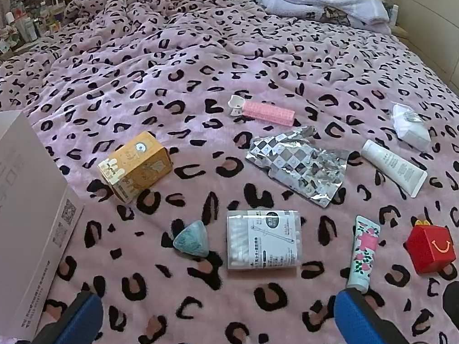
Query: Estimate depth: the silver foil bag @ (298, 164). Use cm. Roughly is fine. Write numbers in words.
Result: Thirty-three centimetres.
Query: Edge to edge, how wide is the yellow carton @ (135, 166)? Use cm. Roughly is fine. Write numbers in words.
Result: Eight centimetres.
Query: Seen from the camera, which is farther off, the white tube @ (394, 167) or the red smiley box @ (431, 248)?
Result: The white tube.
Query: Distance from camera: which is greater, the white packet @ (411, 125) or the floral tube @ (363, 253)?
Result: The white packet.
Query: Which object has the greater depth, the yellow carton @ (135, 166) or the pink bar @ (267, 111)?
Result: The pink bar.
